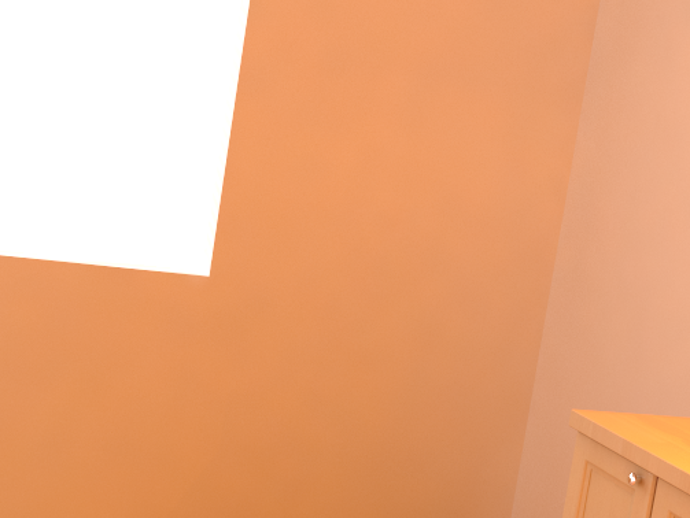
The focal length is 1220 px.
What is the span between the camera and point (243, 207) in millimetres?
3588

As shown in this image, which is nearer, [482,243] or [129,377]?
[129,377]

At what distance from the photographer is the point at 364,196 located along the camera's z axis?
371cm

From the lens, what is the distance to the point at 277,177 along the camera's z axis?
3.61m

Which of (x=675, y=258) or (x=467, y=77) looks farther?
(x=467, y=77)

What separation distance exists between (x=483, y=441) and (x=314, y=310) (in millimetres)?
751

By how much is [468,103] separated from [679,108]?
65 cm

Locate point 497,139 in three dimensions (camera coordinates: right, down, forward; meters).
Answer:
(0.48, -0.38, 3.84)

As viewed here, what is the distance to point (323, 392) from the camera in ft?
12.4

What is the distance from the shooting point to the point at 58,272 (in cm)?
343

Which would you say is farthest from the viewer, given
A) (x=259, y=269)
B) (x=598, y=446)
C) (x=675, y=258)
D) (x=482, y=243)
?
(x=482, y=243)

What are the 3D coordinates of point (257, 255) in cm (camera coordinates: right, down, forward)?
(-26, -1, 363)

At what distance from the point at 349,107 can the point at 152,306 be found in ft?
2.73

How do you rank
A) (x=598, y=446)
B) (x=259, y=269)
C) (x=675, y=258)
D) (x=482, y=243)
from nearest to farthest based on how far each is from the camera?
(x=598, y=446) → (x=675, y=258) → (x=259, y=269) → (x=482, y=243)

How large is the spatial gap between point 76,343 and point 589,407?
154 cm

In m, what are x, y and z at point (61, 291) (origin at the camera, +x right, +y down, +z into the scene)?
(-0.81, 0.09, 3.44)

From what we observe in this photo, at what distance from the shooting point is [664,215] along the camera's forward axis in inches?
136

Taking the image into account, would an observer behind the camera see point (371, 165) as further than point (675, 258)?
Yes

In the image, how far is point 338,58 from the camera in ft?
11.8

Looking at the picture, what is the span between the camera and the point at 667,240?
135 inches

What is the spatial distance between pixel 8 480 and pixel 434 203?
59.6 inches

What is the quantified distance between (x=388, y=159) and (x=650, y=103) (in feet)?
2.58

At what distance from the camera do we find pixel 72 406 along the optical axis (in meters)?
3.51
